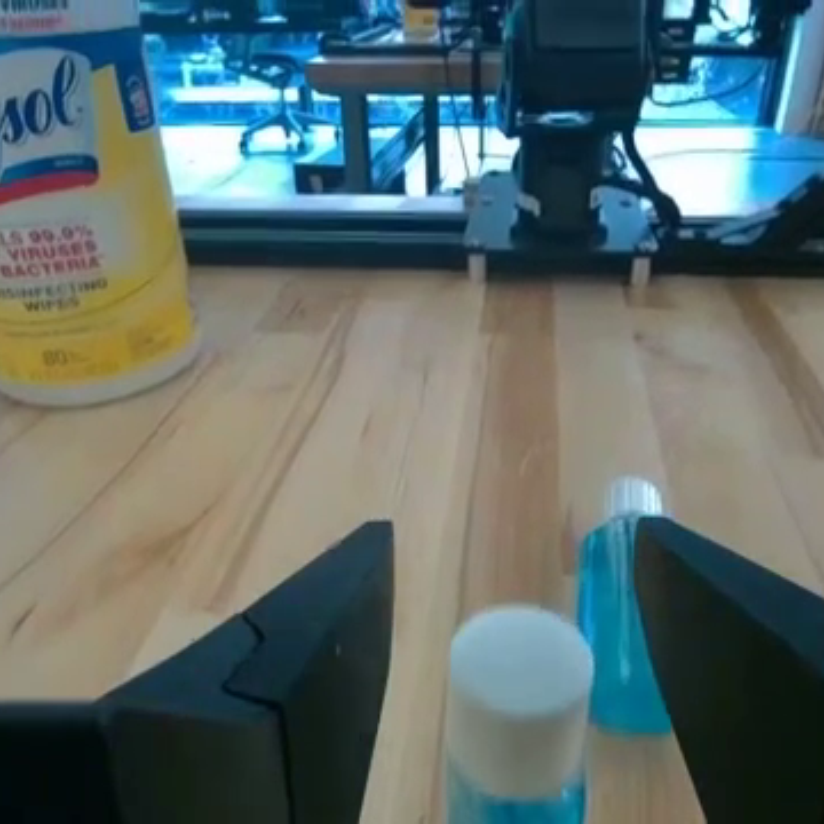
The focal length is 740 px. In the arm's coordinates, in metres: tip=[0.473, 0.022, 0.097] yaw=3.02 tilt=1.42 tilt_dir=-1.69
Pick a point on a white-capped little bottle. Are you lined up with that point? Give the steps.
White-capped little bottle: pixel (518, 701)
Going straight down, the gripper lands at: (521, 630)
Gap right in the image ≈ -0.002 m
Gap up in the image ≈ -0.012 m
Image right, in the arm's axes = (cos(yaw), sin(yaw)) = (cos(3.02), sin(3.02)) = (-0.993, 0.121)
Image up, in the arm's axes = (-sin(yaw), cos(yaw)) = (-0.121, -0.993)
Move = gap right × image right + gap up × image up = -0.002 × (-0.993, 0.121) + (-0.012) × (-0.121, -0.993) = (0.003, 0.012) m
Target = tip + move = (0.473, 0.022) + (0.003, 0.012) = (0.476, 0.034) m
Distance to move = √(0.003² + 0.012²) = 0.012 m
Lined up (within 0.02 m)? 0.012 < 0.02, so yes
